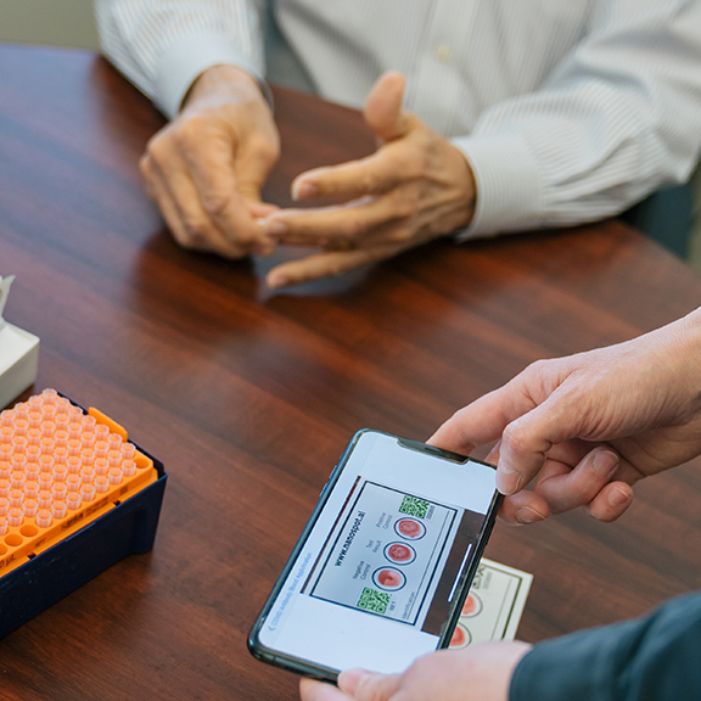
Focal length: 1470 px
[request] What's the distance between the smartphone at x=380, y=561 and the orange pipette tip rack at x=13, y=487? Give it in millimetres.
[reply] 193
